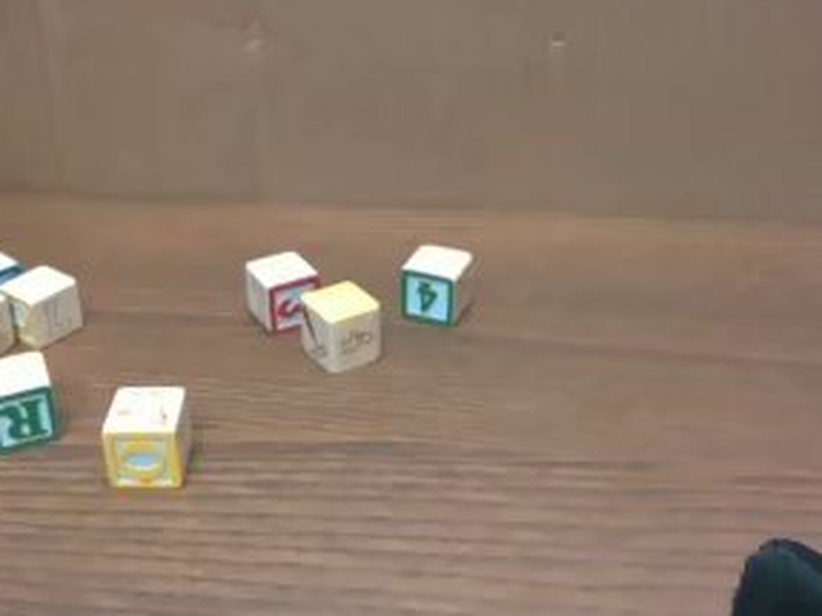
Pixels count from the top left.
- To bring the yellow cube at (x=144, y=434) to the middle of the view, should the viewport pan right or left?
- left
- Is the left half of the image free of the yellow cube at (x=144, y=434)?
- no
